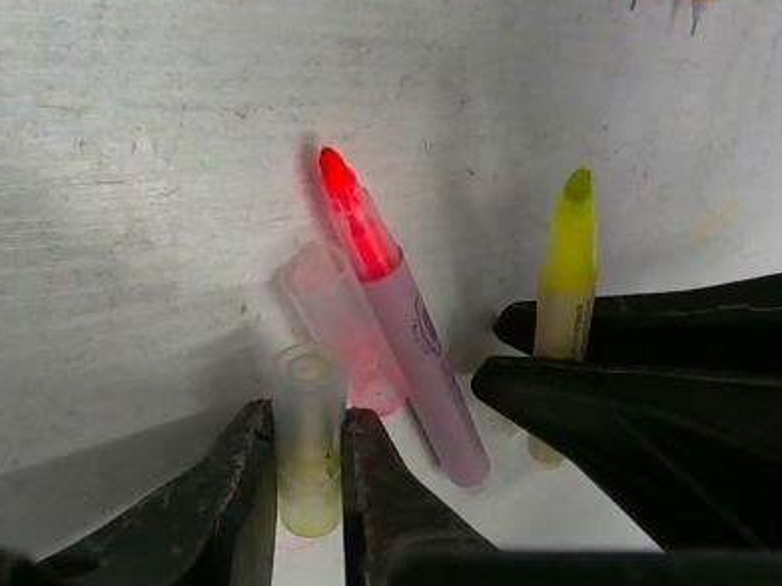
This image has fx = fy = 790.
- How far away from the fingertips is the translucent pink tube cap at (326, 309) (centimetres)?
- About 2.2 centimetres.
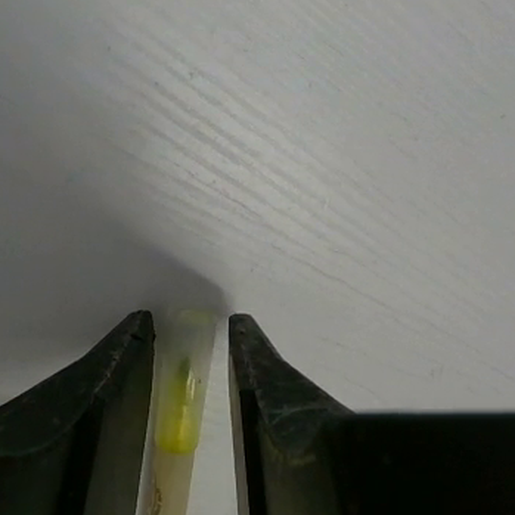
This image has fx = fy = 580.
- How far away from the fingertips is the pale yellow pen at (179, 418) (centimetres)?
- About 2.9 centimetres.
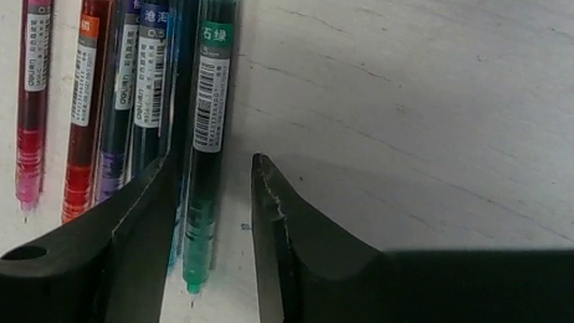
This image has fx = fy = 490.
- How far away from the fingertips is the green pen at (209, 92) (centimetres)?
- About 2.2 centimetres.
